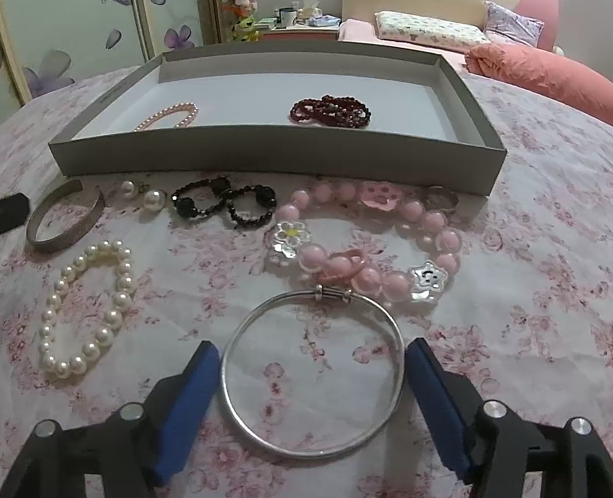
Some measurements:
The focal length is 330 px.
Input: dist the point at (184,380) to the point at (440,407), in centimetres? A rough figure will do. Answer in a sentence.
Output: The point at (184,380) and the point at (440,407) sit about 8 centimetres from each other.
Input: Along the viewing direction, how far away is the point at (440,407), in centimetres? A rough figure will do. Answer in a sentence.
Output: Measured from the camera, the point at (440,407) is 8 centimetres away.
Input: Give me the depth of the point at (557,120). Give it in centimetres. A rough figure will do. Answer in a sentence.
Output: In this image, the depth of the point at (557,120) is roughly 28 centimetres.
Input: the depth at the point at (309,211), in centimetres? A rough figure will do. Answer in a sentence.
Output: The point at (309,211) sits 17 centimetres from the camera.
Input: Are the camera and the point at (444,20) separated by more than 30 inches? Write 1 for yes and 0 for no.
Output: 1
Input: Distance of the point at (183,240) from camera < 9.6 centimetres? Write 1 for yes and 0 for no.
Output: 0
